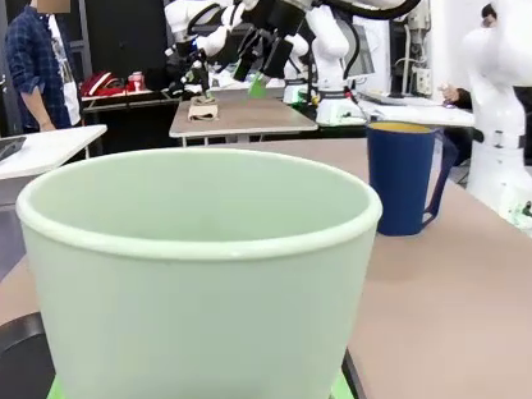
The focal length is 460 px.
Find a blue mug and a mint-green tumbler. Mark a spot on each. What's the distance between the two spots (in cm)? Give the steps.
Blue mug: at (399, 148), depth ≈ 42.5 cm
Mint-green tumbler: at (197, 271), depth ≈ 7.0 cm
Gap in the image plane ≈ 23.1 cm
Depth gap = 42.5 - 7.0 = 35.5 cm
Distance = √(gap in the image plane² + depth gap²) = √(23.1² + 35.5²) = 42.4 cm
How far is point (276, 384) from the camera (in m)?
0.084
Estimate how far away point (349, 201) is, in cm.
10.8
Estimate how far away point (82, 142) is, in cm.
120.6
